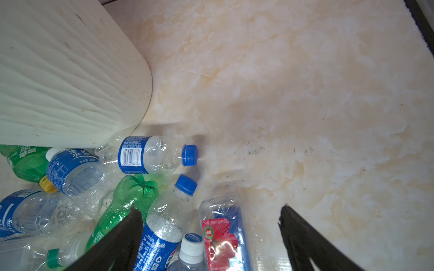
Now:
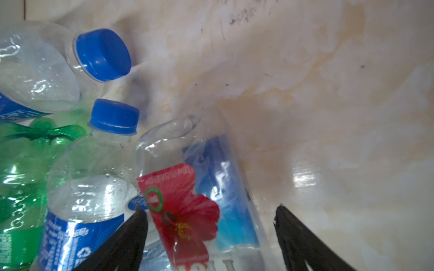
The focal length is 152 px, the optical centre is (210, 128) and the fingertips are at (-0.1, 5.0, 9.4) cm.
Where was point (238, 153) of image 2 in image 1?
[245, 219]
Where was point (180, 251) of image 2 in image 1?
[216, 262]
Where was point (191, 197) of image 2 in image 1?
[227, 234]
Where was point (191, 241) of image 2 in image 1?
[222, 257]
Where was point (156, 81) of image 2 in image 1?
[206, 169]
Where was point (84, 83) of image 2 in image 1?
[176, 164]
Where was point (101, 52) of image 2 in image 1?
[192, 155]
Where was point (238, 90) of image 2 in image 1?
[248, 184]
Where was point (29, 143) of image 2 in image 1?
[141, 189]
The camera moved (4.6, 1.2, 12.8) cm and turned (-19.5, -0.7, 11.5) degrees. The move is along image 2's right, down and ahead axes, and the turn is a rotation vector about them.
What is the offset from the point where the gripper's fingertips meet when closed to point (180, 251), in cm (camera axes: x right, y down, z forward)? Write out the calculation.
In image 1: (216, 262)
Lens distortion: small, but non-square pixels can throw off triangulation
Depth by eye ≈ 7.8 cm
Right of the camera ≈ -1.5 cm
Down from the camera ≈ 5.9 cm
Offset = (right, down, depth) − fingertips = (-1.5, 5.9, 7.8) − (-0.1, 5.0, 9.4) = (-1.4, 0.9, -1.6) cm
Between the fingers? yes
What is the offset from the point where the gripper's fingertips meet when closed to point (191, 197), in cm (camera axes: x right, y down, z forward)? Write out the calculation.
In image 1: (227, 234)
Lens distortion: small, but non-square pixels can throw off triangulation
Depth by eye ≈ 7.4 cm
Right of the camera ≈ -1.0 cm
Down from the camera ≈ 3.2 cm
Offset = (right, down, depth) − fingertips = (-1.0, 3.2, 7.4) − (-0.1, 5.0, 9.4) = (-0.9, -1.8, -2.0) cm
Between the fingers? no
